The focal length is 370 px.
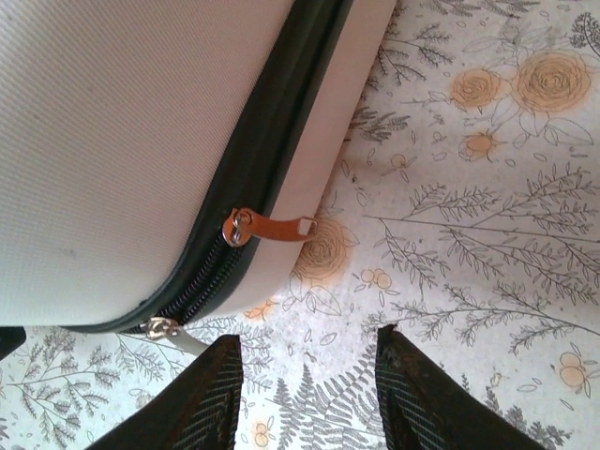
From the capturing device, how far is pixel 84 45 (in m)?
0.084

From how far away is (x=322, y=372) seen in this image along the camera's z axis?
22.4cm

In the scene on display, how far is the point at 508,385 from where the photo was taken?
0.191 metres

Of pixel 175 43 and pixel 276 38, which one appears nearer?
pixel 175 43

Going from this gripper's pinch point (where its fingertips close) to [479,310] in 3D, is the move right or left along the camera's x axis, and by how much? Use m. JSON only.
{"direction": "right", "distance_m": 0.097}

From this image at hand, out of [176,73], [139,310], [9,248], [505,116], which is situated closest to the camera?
[9,248]

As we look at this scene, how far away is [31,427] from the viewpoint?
11.36 inches

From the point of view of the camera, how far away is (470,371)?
198 millimetres

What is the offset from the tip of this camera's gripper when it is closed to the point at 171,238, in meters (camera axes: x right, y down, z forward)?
(-0.047, -0.029, 0.030)

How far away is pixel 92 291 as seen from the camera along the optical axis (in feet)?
0.361

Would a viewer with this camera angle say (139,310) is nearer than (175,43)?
No

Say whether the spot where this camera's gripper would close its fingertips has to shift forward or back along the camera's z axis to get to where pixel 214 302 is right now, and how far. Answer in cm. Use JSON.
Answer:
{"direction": "forward", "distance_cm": 5.0}

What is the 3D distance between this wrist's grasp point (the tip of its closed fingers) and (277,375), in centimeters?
15.1

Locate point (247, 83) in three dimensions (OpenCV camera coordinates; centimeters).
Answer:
(-2.0, -5.2, 13.2)

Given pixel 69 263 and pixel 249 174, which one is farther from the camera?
pixel 249 174

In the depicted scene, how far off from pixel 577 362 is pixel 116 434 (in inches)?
8.49

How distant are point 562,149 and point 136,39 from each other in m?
0.221

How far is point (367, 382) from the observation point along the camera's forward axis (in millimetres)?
214

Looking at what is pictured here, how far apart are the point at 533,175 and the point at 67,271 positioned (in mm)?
229

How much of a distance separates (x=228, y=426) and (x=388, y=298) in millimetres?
153

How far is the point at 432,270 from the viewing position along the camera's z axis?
0.215 meters

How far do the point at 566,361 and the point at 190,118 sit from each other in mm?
211

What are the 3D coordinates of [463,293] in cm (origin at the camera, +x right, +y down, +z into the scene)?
(9.2, 3.7, 20.7)

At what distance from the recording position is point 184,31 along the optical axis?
0.338ft

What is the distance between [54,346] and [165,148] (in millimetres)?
275

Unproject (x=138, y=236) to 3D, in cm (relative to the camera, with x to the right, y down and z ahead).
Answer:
(-5.1, 0.3, 11.4)

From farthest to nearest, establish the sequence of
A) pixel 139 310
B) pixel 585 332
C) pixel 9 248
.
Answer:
pixel 585 332 > pixel 139 310 > pixel 9 248
